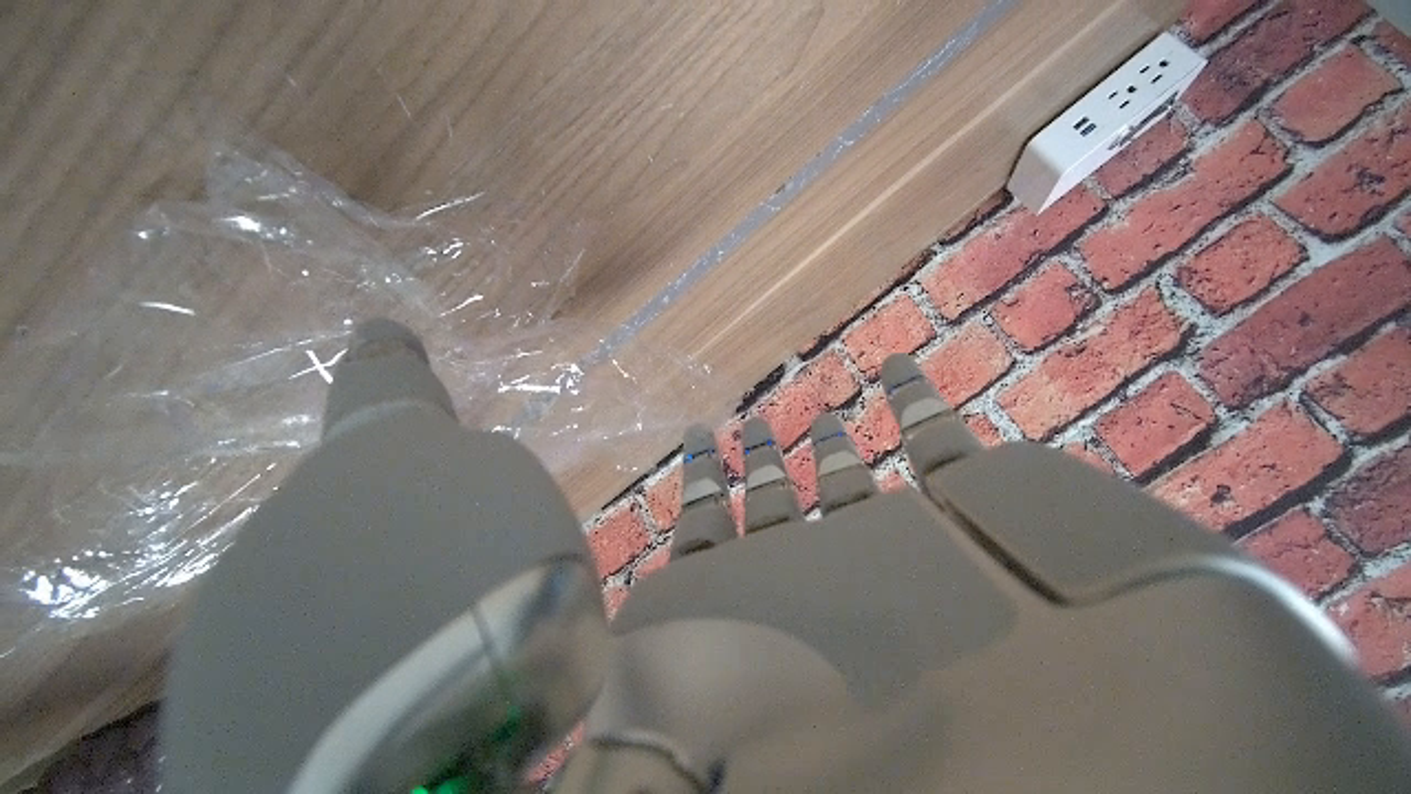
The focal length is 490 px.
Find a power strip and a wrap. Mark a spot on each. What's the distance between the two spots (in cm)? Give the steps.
Power strip: at (1114, 100), depth ≈ 43.4 cm
Wrap: at (243, 331), depth ≈ 18.1 cm
Offset in the image plane ≈ 58.3 cm
Depth offset = 43.4 - 18.1 = 25.3 cm
Total distance = sqrt(offset in the image plane^2 + depth offset^2) = sqrt(58.3^2 + 25.3^2) = 63.6 cm
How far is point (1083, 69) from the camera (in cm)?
41.0
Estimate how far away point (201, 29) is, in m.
0.118
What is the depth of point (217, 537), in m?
0.256
